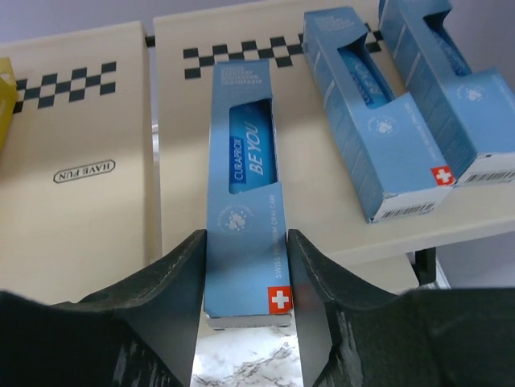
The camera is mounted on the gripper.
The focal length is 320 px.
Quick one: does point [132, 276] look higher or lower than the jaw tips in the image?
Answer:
Lower.
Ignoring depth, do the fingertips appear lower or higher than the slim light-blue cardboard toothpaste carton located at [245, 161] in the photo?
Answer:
Lower.
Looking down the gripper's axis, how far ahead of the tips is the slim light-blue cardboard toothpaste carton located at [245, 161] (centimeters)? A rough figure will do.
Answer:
About 4 cm.
